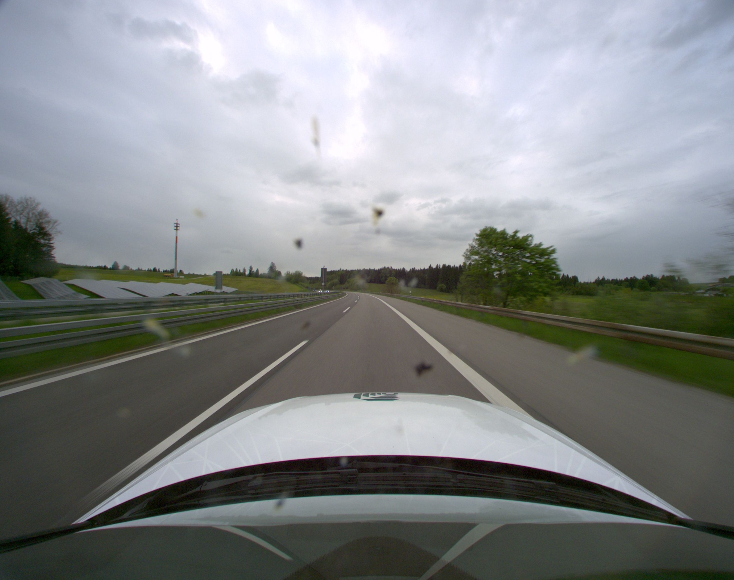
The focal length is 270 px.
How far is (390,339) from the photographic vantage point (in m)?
8.40

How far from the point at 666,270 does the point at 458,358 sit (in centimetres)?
953

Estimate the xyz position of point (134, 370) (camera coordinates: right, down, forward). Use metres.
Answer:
(-4.88, 1.66, 5.63)

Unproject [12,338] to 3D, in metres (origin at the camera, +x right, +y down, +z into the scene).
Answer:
(-7.87, 1.08, 6.01)

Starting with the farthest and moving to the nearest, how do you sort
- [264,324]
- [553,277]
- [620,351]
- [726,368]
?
[553,277] > [264,324] > [620,351] > [726,368]

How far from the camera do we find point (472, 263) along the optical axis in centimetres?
2858

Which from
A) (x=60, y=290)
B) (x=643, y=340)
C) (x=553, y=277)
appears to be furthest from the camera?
(x=60, y=290)

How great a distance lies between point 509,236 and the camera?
23.8 metres

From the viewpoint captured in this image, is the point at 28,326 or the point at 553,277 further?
the point at 553,277

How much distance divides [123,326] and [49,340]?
1715 mm

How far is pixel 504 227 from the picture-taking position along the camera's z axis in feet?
81.3

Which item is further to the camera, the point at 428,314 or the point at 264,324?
the point at 428,314

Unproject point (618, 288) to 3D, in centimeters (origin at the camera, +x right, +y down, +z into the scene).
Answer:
(1340, 0, 1493)

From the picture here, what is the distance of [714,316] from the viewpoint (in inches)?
372

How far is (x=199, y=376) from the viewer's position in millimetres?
5115

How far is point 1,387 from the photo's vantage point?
4686 millimetres

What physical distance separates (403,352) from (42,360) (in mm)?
7459

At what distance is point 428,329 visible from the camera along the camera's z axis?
10310 mm

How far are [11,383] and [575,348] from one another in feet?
37.7

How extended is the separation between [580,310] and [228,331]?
718 inches

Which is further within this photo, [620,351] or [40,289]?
[40,289]

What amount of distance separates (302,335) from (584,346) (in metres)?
8.18

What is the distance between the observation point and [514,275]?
74.0 ft
